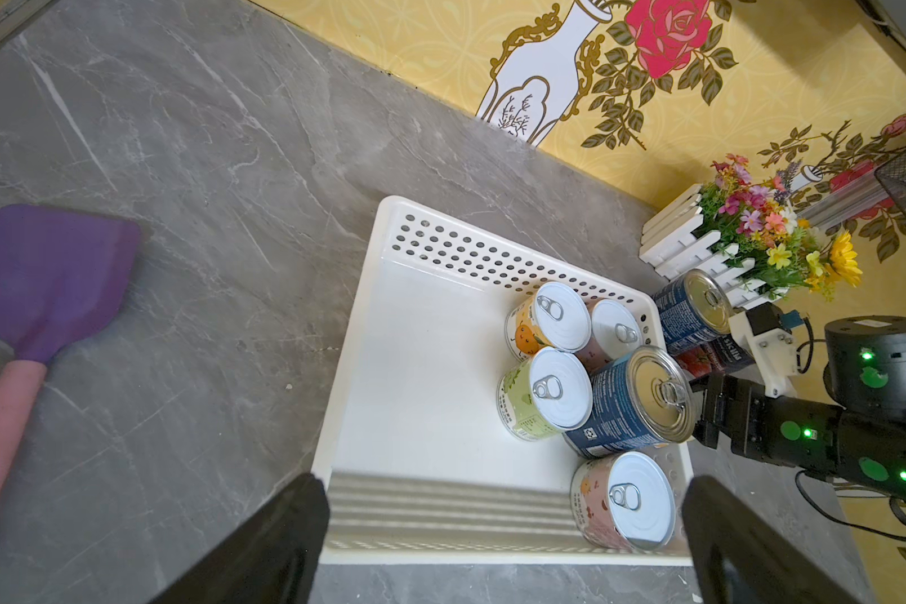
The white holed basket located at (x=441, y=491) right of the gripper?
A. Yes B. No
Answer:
B.
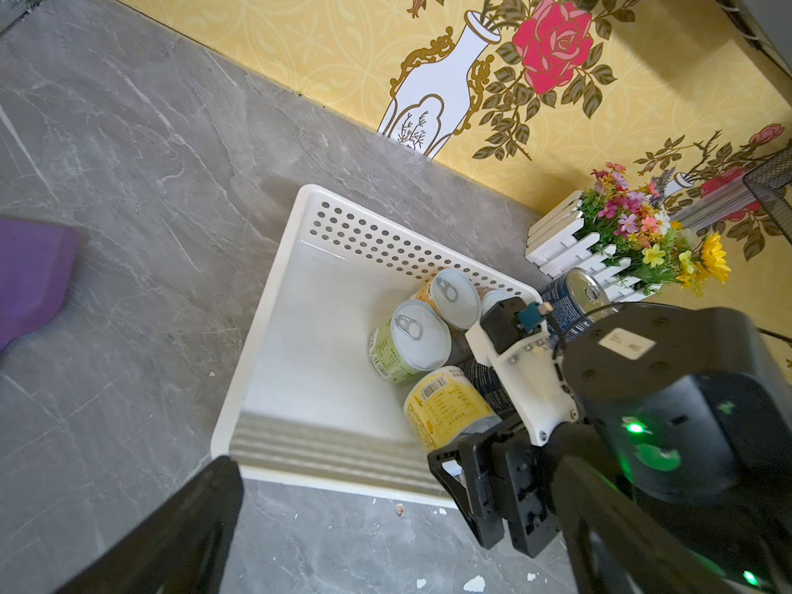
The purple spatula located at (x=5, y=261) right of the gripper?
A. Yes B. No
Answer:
B.
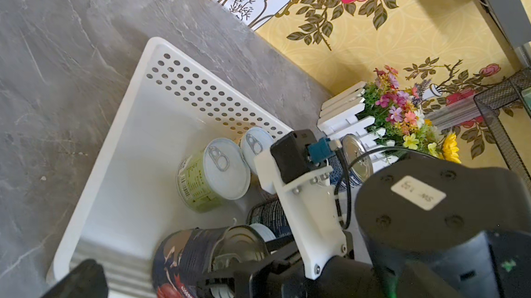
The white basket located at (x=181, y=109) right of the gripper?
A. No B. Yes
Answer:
A.
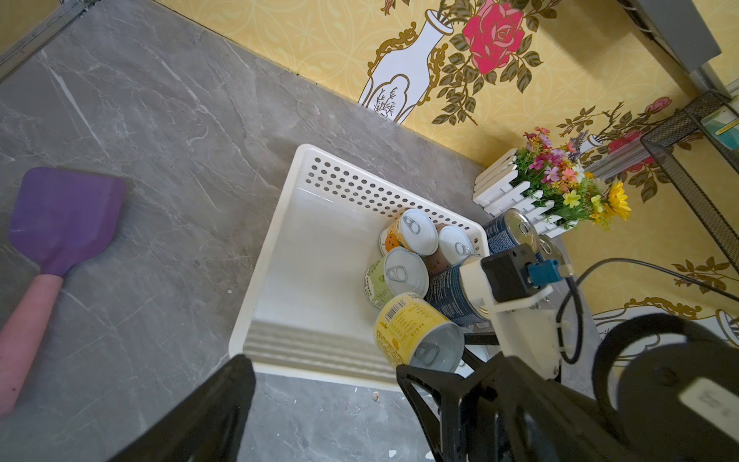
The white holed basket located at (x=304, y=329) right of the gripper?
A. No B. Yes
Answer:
A.
